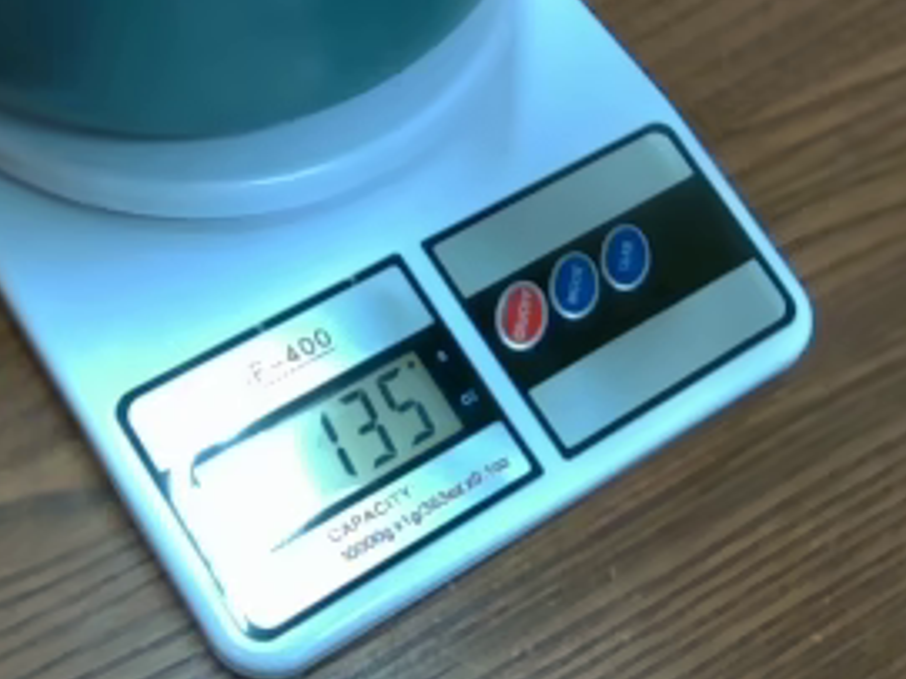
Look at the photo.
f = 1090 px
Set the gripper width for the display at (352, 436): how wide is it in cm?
2.0
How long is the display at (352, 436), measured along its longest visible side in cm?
4.8
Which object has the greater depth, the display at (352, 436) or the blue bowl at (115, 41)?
display
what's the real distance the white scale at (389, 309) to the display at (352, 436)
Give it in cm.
2.9
